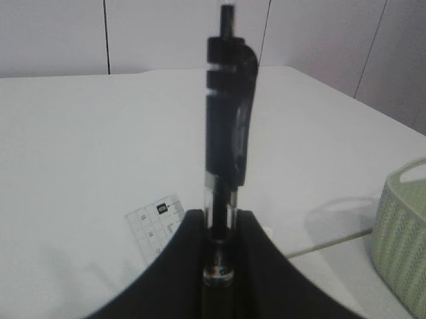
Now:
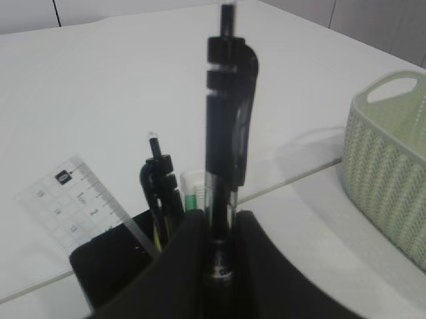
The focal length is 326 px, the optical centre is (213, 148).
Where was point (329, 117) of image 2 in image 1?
[357, 188]
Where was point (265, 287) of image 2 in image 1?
on the gripper
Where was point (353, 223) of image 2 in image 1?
[380, 299]
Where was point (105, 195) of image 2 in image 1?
hidden
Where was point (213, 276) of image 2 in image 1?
moved
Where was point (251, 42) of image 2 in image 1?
[282, 105]
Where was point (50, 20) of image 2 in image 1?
[101, 66]
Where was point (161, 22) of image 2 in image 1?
[200, 78]
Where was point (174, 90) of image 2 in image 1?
hidden
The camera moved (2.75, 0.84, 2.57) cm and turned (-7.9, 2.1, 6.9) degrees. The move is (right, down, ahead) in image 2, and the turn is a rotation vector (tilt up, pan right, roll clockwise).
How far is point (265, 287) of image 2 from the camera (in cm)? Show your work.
In image 1: it moves with the camera, so can't triangulate
Depth ~ 7.3 cm
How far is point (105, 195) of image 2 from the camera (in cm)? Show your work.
In image 1: hidden, so can't triangulate
Depth ~ 14.4 cm
